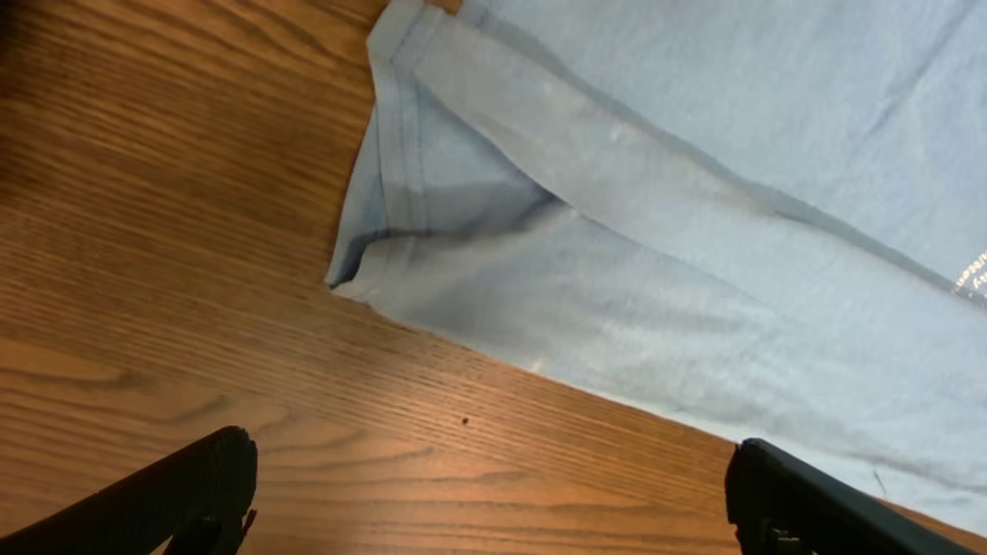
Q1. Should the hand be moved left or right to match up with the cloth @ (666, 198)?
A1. Pretty sure it's right.

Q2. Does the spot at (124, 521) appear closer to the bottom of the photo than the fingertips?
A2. Yes.

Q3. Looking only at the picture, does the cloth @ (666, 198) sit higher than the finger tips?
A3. Yes.

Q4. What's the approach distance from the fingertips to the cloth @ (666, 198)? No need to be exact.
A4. Around 12 centimeters forward.

